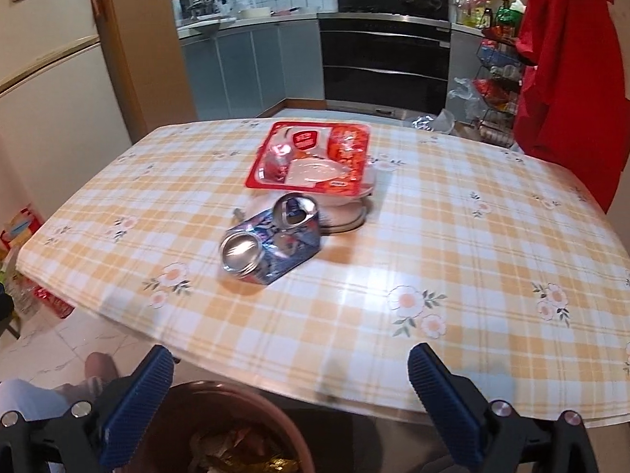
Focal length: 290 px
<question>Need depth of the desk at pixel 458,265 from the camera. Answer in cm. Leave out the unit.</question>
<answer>30.3</answer>
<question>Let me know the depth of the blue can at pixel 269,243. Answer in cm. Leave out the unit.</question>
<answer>33.0</answer>
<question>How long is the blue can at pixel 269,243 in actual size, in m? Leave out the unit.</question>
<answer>0.121</answer>
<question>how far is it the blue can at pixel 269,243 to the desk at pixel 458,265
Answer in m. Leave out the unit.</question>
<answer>0.222</answer>
